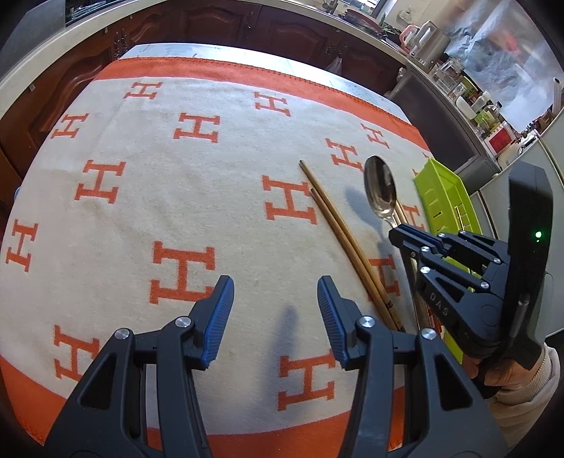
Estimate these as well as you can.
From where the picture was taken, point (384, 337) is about 6.6cm away.
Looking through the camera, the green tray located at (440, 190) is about 23.3cm away.
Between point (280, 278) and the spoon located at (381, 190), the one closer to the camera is point (280, 278).
